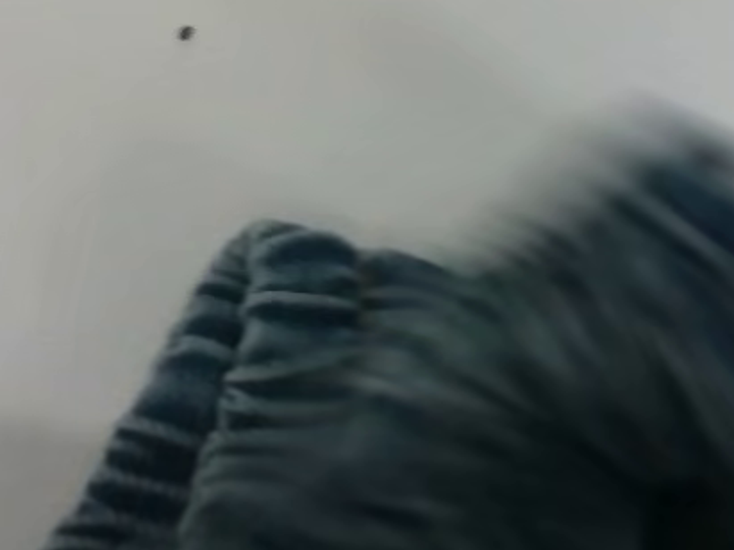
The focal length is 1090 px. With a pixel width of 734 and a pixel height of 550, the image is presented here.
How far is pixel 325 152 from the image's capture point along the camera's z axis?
0.629ft

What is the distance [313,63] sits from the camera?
19.8 centimetres

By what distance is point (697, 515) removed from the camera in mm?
114

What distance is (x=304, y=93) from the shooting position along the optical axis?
0.20 metres

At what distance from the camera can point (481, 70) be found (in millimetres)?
210

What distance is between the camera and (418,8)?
0.694 feet
